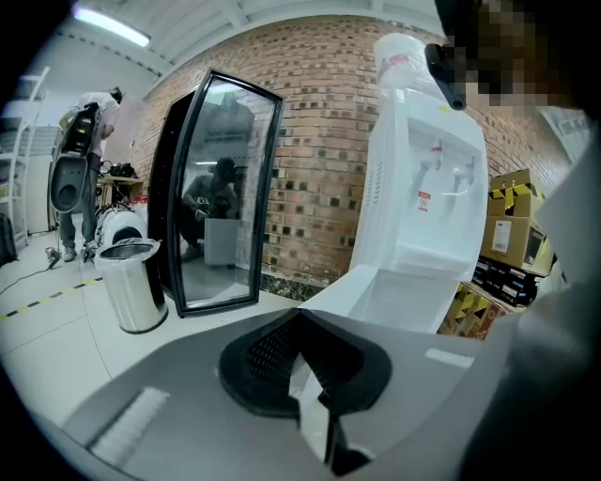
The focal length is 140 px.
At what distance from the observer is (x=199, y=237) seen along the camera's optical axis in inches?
19.25

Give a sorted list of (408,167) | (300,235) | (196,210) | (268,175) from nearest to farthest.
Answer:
(408,167) < (196,210) < (268,175) < (300,235)

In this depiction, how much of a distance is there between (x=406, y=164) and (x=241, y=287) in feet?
2.564

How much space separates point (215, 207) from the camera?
1.670 feet

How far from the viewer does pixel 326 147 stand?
64.3cm

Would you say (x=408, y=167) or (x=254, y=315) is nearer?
(x=408, y=167)

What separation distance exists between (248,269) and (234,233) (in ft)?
0.594

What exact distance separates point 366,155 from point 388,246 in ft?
1.847

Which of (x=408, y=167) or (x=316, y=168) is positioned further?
(x=316, y=168)

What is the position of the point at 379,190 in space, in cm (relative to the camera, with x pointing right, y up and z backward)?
(20.1, 12.2, -31.9)

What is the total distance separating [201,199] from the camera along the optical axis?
46.2 centimetres

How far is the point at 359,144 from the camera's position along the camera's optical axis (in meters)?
0.601

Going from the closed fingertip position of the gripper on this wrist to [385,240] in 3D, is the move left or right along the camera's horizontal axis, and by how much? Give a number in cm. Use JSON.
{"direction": "right", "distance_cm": 16.8}

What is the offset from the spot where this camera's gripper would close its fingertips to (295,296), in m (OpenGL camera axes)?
(-0.034, -0.278, -0.669)

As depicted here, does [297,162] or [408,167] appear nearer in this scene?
[408,167]

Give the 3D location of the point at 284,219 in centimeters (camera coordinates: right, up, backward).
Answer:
(-8.5, 10.4, -74.8)

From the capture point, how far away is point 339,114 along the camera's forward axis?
1.950ft

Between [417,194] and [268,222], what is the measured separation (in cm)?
67.6

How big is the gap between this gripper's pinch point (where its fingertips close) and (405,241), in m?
0.280

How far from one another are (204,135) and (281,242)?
23.84 inches

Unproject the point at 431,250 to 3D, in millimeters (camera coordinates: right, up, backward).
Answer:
(301, -27, -255)

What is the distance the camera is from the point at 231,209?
556mm

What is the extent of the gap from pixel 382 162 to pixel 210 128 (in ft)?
1.954

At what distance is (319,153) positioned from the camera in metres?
0.655

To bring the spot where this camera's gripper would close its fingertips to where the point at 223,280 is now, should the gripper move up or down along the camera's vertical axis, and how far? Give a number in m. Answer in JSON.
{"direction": "down", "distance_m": 0.143}

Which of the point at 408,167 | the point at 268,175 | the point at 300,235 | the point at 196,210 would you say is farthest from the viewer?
the point at 300,235

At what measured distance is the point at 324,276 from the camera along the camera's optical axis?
74.0cm
